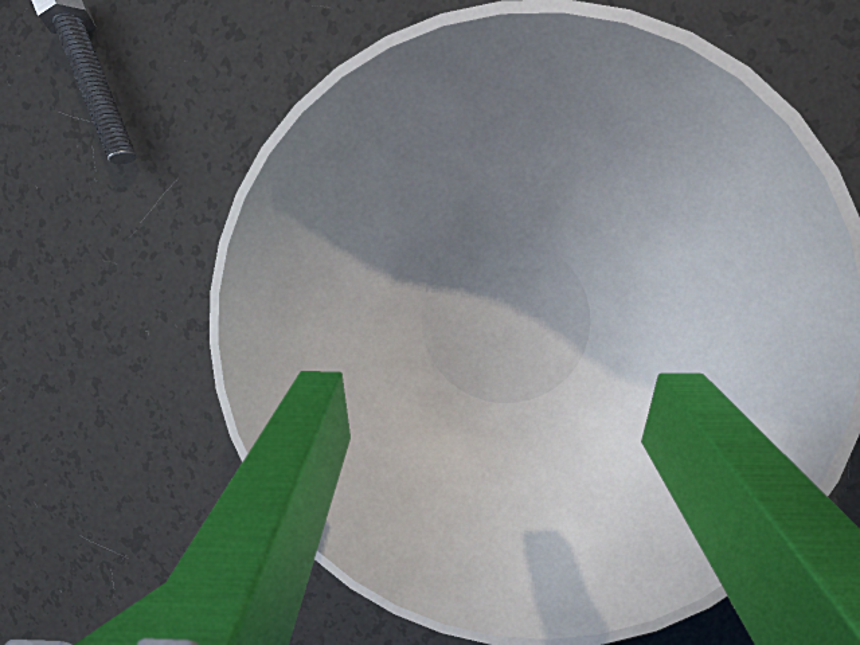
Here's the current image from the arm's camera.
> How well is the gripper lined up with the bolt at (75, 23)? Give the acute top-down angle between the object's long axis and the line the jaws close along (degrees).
69°
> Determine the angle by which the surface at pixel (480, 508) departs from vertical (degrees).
36°
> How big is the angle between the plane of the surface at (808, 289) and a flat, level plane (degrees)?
76°
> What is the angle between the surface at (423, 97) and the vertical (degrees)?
18°
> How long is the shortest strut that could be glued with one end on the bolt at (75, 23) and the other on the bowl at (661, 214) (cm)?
11.1 centimeters
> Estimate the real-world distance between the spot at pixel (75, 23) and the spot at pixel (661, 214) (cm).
26.4 centimeters
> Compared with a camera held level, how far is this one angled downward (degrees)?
77°
